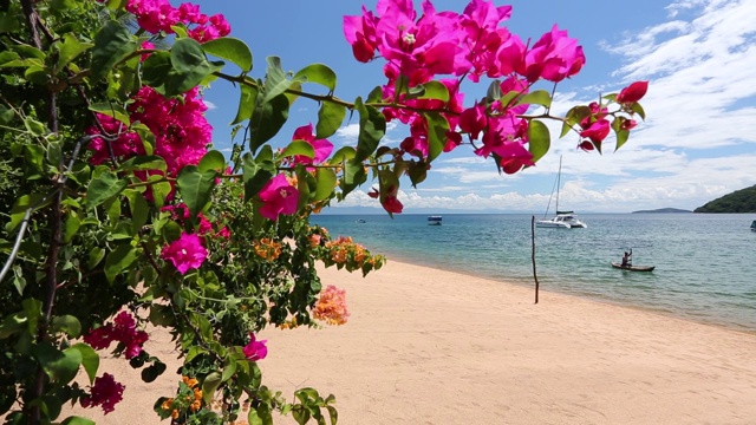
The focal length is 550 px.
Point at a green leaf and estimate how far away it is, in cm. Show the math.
Position in the image: (369, 129)
Edges: (366, 158), (370, 106)
Apparent size = sqrt((370 - 366)^2 + (158 - 106)^2) = 52 px
True size: about 4.2 cm
Distance from the camera = focal length * true size / apparent size = 550 * 4.2 / 52 = 44.4 cm
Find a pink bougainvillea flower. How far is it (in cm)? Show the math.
Position in the image: (553, 58)
Edges: (517, 71), (581, 46)
Apparent size = sqrt((581 - 517)^2 + (71 - 46)^2) = 69 px
True size: about 5.9 cm
Distance from the camera = focal length * true size / apparent size = 550 * 5.9 / 69 = 47.0 cm
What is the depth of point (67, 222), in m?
0.602
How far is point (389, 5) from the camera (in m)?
0.457
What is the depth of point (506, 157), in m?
0.469
